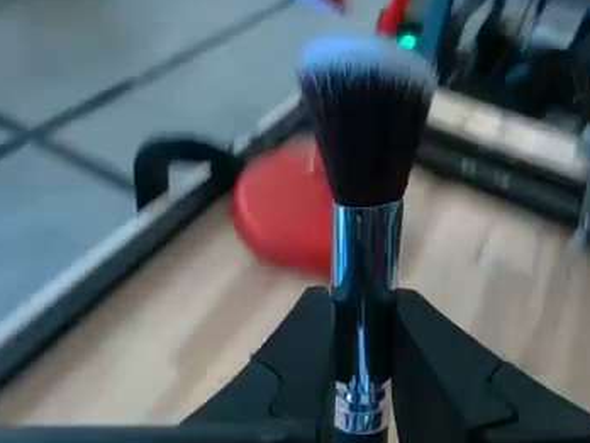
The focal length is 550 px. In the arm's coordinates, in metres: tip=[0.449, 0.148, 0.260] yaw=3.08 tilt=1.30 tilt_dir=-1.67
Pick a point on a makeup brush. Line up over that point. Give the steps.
Makeup brush: pixel (361, 219)
Going straight down, the gripper lands at: (370, 319)
Offset right in the picture: about -0.006 m
Offset up in the picture: about 0.000 m
Picture right, in the arm's axes = (cos(yaw), sin(yaw)) = (cos(3.08), sin(3.08)) = (-0.998, 0.062)
Picture up, in the arm's axes = (-sin(yaw), cos(yaw)) = (-0.062, -0.998)
Move = offset right * picture right + offset up * picture up = -0.006 * (-0.998, 0.062) + 0.000 * (-0.062, -0.998) = (0.006, 0.000) m
New position = tip + move = (0.449, 0.148) + (0.006, 0.000) = (0.455, 0.148) m
Distance to move = sqrt(0.006^2 + 0.000^2) = 0.006 m
Lined up to begin with (within 0.02 m)? 0.006 < 0.02, so yes
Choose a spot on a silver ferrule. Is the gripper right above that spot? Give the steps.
Silver ferrule: pixel (358, 358)
Going straight down, the gripper lands at: (370, 319)
Offset right in the picture: about -0.003 m
Offset up in the picture: about -0.010 m
Picture right, in the arm's axes = (cos(yaw), sin(yaw)) = (cos(3.08), sin(3.08)) = (-0.998, 0.062)
Picture up, in the arm's axes = (-sin(yaw), cos(yaw)) = (-0.062, -0.998)
Move = offset right * picture right + offset up * picture up = -0.003 * (-0.998, 0.062) + (-0.010) * (-0.062, -0.998) = (0.004, 0.010) m
New position = tip + move = (0.449, 0.148) + (0.004, 0.010) = (0.453, 0.158) m
Distance to move = sqrt(0.004^2 + 0.010^2) = 0.011 m
Lined up (within 0.02 m)? 0.011 < 0.02, so yes
